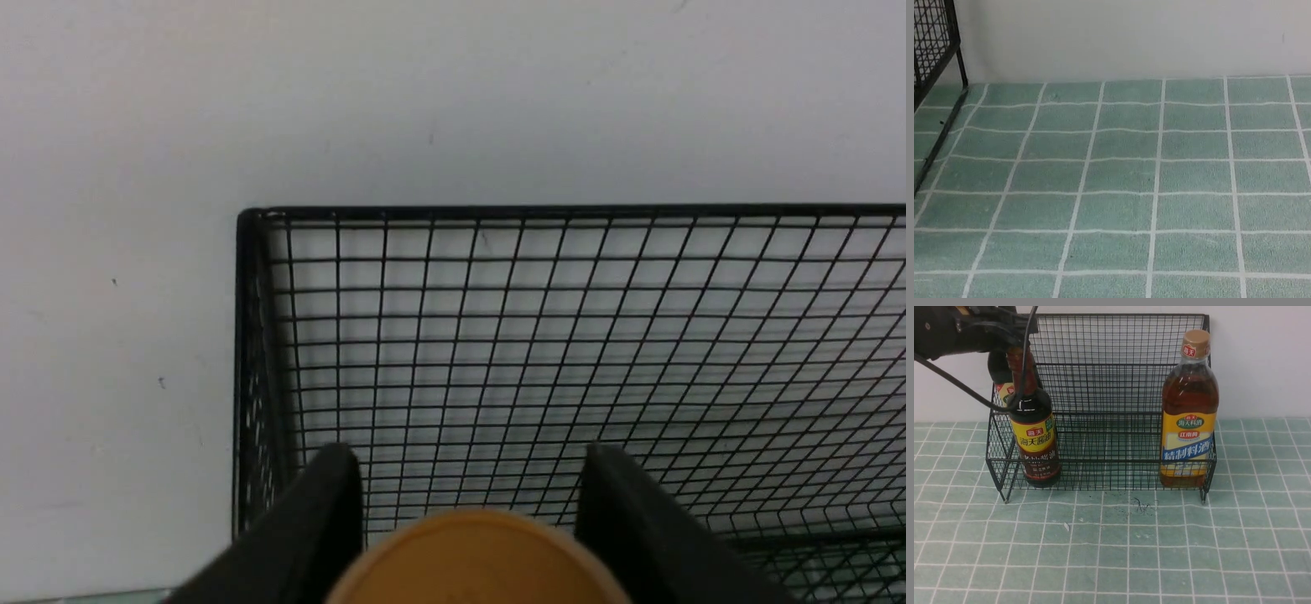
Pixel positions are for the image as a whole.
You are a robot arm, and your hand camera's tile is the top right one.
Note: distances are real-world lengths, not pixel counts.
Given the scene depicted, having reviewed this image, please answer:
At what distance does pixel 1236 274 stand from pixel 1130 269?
0.055m

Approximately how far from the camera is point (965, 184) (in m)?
0.460

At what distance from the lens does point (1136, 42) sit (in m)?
0.569

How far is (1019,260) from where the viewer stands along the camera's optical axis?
0.390 metres

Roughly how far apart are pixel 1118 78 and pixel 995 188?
0.572 ft

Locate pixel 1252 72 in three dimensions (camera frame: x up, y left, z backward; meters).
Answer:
(0.060, -0.110, -0.578)

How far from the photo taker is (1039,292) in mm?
366

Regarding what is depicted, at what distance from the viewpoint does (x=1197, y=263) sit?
38.0cm

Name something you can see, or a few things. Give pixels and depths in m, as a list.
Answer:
- green tiled cloth (1298, 226): 0.405 m

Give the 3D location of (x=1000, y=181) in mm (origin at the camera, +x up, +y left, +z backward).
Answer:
(-21, 73, -461)

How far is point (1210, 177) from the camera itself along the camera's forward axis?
453 millimetres

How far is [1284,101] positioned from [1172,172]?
0.127 metres

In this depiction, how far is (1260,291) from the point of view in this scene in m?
0.359

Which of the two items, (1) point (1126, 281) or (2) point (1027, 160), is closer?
(1) point (1126, 281)

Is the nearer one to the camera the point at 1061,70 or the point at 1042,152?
the point at 1042,152

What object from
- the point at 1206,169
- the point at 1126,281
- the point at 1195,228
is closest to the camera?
the point at 1126,281

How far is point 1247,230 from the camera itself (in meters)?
0.403

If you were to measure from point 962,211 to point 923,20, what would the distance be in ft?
0.573
